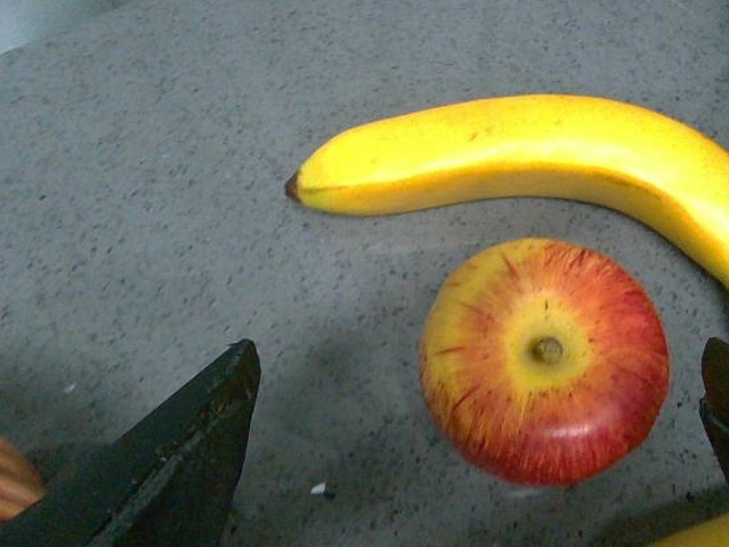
### In a depth visualization where nearer surfaces are drawn brighter, which would appear brighter, the banana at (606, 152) or the red-and-yellow apple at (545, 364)?
the red-and-yellow apple

### Would a gripper entering from the right border of the photo reach the red-and-yellow apple sooner than one entering from the left border?
yes

### Imagine walking toward the camera from a point far beyond both objects along its line of sight. Which would you reach first, the banana or the red-and-yellow apple?
the banana

### After applying np.flipud to the image, which would appear lower, the red-and-yellow apple or the banana?
the banana

